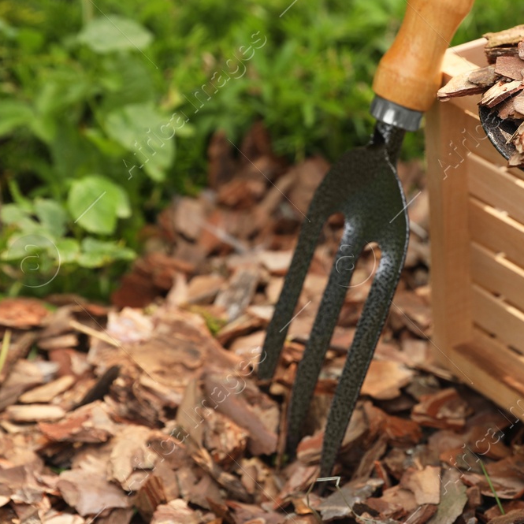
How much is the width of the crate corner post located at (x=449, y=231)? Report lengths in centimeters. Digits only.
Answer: 1.7
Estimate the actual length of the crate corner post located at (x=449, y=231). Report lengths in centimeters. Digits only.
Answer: 12.1
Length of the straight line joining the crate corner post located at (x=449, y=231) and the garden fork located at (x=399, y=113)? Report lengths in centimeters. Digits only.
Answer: 7.8
